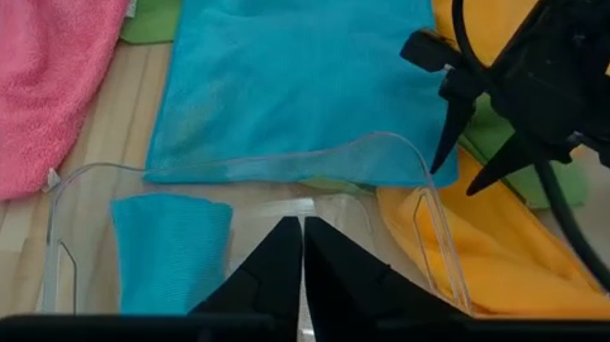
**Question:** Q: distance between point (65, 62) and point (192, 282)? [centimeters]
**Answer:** Around 27.0 cm

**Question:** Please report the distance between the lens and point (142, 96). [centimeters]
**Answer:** Around 39.6 cm

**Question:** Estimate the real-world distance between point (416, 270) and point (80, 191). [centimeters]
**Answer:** Around 30.9 cm

